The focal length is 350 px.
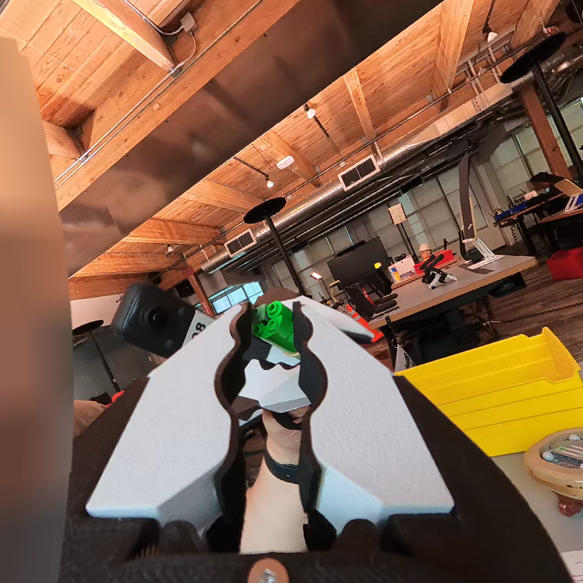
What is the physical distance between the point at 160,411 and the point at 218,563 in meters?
0.040

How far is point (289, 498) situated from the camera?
12.86 inches

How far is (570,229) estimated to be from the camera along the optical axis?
4360 millimetres

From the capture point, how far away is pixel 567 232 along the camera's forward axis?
442.2 centimetres

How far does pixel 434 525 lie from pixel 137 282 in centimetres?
23.3

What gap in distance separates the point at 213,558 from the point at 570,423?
0.564 meters

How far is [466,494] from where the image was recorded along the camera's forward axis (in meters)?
0.063

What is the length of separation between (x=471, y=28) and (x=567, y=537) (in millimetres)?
6761

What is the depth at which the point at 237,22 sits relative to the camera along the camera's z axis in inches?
117.47

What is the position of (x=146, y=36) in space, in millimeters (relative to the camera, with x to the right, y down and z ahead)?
(-1068, -1777, 2769)

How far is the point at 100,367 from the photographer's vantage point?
4.534m

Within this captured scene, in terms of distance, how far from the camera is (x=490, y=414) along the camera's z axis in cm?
48.6

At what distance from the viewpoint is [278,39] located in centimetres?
291.8

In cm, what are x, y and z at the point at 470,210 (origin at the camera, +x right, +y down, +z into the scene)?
(95.5, -40.3, 205.3)

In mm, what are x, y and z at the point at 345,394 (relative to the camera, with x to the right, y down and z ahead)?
(13, 27, 86)

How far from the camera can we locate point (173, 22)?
3071 mm
